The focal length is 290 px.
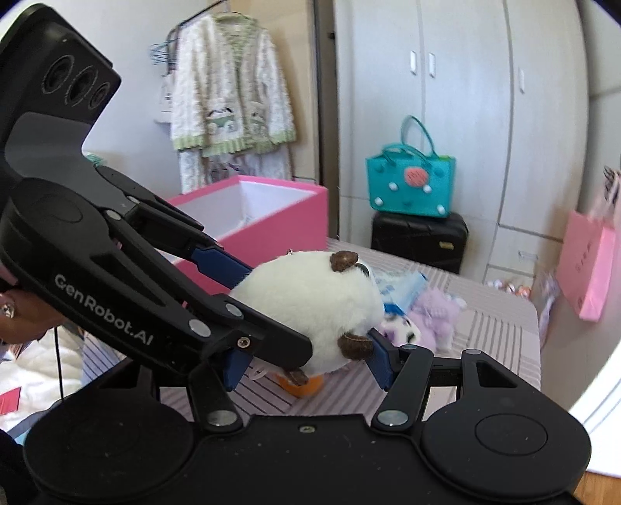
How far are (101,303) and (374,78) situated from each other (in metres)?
1.20

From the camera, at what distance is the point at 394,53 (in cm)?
84.3

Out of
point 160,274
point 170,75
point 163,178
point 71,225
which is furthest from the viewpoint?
point 163,178

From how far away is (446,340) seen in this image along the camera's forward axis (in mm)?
274

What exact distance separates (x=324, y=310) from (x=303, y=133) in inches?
53.23

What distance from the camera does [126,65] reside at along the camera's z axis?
101.8 centimetres

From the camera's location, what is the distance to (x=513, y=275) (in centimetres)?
102.0

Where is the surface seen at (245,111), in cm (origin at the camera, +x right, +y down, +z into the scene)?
(-25.4, -66.2, 106.7)

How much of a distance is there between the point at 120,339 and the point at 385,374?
0.317ft

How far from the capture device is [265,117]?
115.8 cm

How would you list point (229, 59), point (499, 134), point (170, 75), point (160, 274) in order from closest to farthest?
point (160, 274)
point (499, 134)
point (229, 59)
point (170, 75)

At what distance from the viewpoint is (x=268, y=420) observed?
0.193 ft

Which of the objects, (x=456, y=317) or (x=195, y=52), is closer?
(x=456, y=317)

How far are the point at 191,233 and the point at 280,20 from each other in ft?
4.83

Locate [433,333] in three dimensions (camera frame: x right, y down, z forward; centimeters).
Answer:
(12.8, 6.4, 26.6)

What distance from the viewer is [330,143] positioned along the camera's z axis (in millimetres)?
1229

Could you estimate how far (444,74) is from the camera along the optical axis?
0.80 m

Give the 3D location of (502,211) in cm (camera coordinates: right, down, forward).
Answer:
(77.7, -22.9, 93.9)

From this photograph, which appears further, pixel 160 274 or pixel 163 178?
pixel 163 178

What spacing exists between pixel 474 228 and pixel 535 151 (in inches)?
16.73

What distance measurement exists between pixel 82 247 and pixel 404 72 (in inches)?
46.37

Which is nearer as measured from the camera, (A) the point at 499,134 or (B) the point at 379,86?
(A) the point at 499,134

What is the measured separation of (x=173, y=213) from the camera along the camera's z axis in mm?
173
